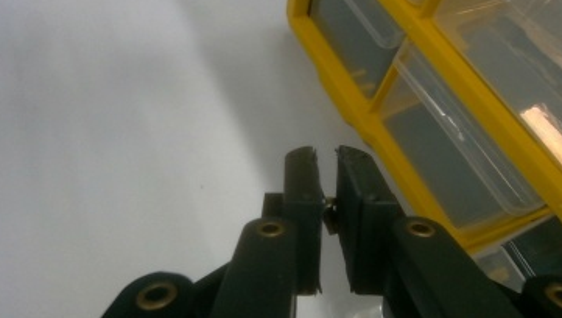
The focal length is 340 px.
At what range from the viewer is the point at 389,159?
10.25 inches

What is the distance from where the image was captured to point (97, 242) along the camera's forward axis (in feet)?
0.775

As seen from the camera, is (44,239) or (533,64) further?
(44,239)

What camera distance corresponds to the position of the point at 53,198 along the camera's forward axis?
247 mm

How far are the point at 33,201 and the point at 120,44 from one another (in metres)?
0.154

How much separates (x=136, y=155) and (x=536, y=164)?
25.8cm

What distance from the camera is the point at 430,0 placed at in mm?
182

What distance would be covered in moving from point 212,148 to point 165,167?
38 millimetres

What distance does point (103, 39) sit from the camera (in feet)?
1.027

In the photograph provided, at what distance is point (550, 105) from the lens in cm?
15.0

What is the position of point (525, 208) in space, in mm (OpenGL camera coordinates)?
(121, -24, -163)

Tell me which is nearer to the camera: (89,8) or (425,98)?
(425,98)

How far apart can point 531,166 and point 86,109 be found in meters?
0.307

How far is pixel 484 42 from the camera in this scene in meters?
0.169

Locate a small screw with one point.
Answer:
(326, 201)

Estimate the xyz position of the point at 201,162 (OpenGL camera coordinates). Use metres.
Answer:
(-0.062, -0.003, -0.268)

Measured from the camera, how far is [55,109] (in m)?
0.277

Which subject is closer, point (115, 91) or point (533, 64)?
point (533, 64)
